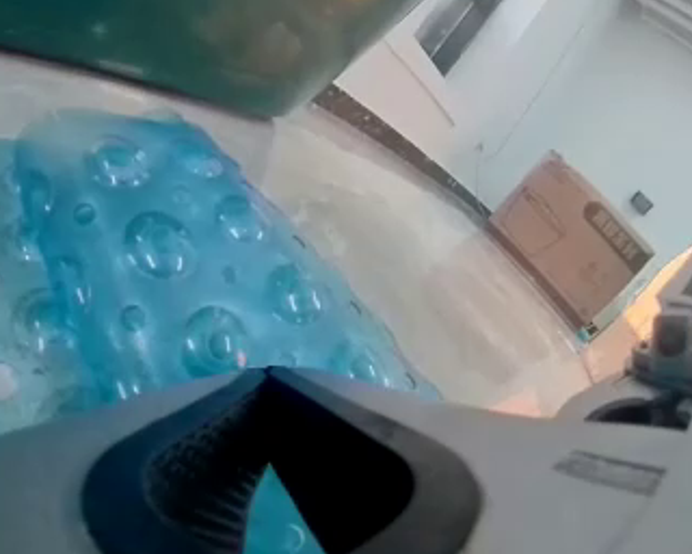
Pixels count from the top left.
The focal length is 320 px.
Q: Along the viewing direction, how far away is pixel (x=550, y=135)? I need it in inches.
A: 90.0 inches
Q: Looking at this photo, what's the depth of pixel (x=238, y=57)? I need it in inches.
A: 11.4 inches
Q: Pixel (x=489, y=334) further away than pixel (x=427, y=29)? (Y/N)
A: N
Q: Could you tell me how far apart pixel (x=150, y=436) and pixel (x=489, y=334) really are? I need it in inches.
A: 20.4 inches
Q: Say the depth of pixel (x=435, y=37). I need it in inches.
A: 65.0 inches
